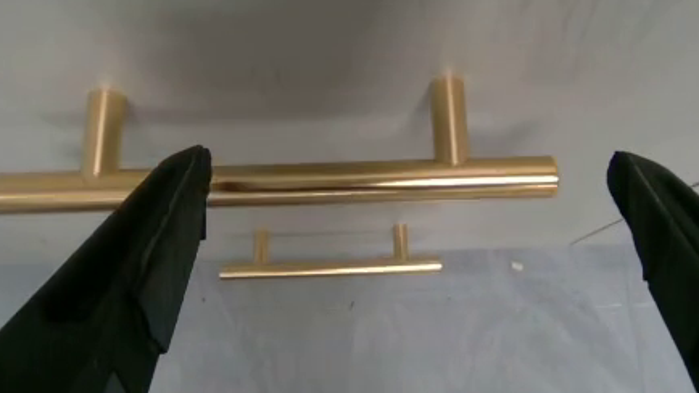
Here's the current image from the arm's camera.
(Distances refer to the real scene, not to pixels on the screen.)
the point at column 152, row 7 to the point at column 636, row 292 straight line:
583 mm
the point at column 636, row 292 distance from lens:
566 mm
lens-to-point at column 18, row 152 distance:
242 mm
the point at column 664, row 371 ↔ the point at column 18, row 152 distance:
606 mm
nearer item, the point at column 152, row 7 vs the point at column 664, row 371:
the point at column 152, row 7
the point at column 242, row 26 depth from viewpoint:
158 mm
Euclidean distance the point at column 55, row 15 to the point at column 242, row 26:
52 mm
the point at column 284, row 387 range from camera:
544 mm
